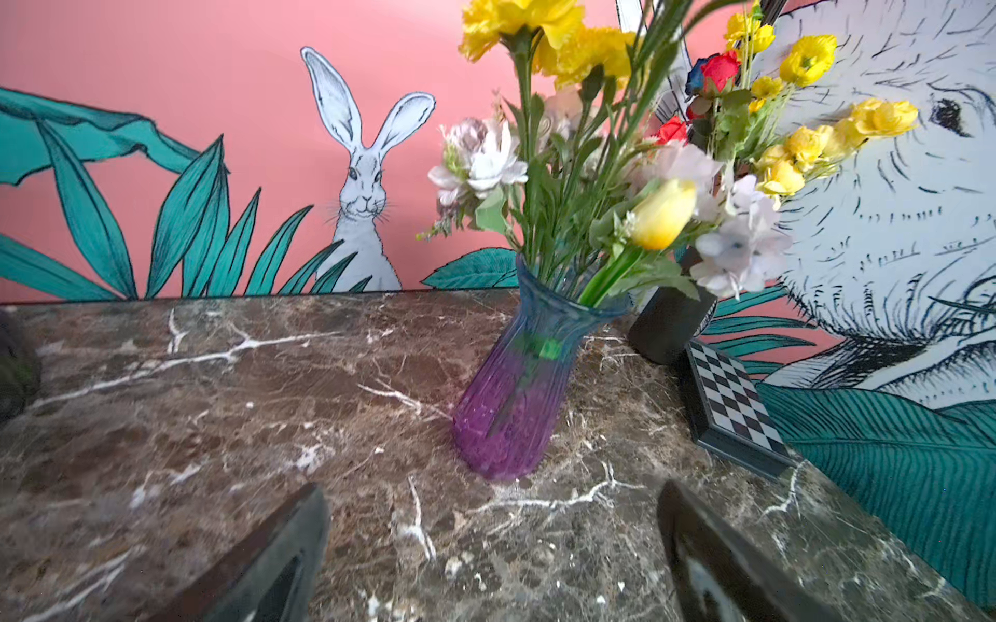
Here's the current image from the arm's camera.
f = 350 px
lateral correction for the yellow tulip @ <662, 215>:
Right
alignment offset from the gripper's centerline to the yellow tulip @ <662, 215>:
11 cm to the right; 3 cm up
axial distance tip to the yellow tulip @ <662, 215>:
16 cm
